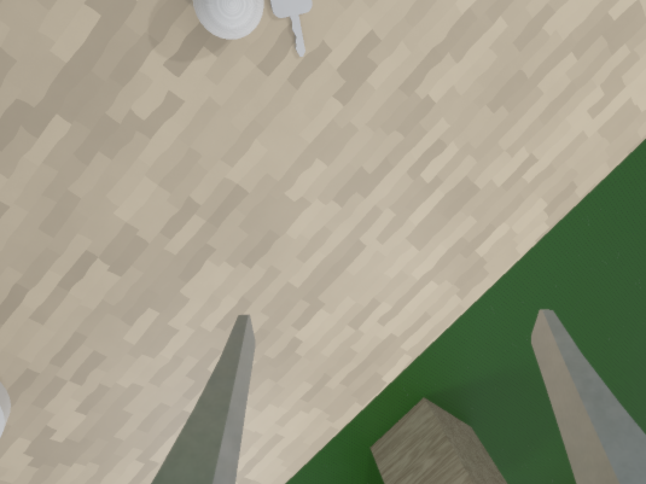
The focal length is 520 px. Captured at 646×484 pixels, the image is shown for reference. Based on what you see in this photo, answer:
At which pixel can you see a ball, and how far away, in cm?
[228, 1], 28.3 cm

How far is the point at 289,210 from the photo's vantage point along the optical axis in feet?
1.284

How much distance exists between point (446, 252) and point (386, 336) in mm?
94

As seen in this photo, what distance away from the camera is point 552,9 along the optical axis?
14.54 inches

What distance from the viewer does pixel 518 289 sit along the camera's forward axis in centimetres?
139.6

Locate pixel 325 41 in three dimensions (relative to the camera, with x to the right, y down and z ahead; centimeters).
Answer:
(0.2, -13.1, 34.3)

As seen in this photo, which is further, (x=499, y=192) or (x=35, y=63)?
(x=499, y=192)

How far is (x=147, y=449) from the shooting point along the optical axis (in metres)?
0.464

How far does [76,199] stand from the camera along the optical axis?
0.351 metres

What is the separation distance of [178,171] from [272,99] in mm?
81

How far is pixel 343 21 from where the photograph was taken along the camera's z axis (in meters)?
0.340

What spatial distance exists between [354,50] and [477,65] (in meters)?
0.094

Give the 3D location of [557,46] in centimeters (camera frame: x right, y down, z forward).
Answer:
(17.3, -14.4, 38.3)

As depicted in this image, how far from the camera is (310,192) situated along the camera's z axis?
389mm

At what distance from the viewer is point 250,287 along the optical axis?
1.357ft

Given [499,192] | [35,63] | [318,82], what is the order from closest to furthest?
1. [35,63]
2. [318,82]
3. [499,192]

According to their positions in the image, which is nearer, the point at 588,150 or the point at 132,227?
the point at 132,227

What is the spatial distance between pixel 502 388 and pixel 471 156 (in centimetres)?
134.3
